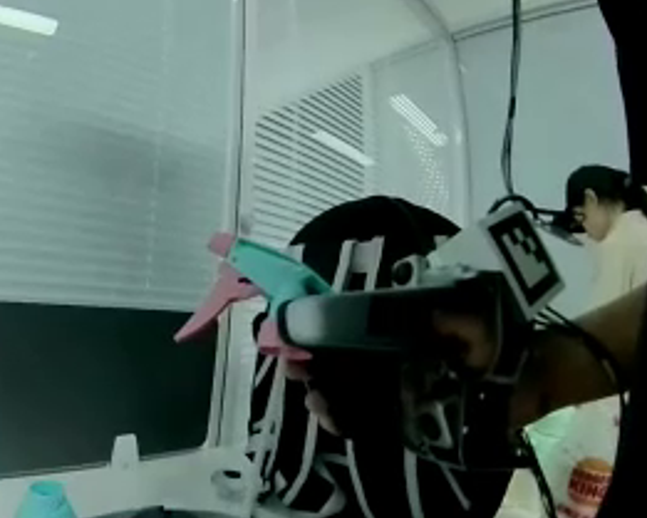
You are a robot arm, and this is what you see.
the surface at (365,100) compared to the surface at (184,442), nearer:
surface at (184,442)
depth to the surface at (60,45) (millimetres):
457
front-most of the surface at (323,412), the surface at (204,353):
surface at (323,412)
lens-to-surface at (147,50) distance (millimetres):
586
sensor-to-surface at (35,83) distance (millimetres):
426
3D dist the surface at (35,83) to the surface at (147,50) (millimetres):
219
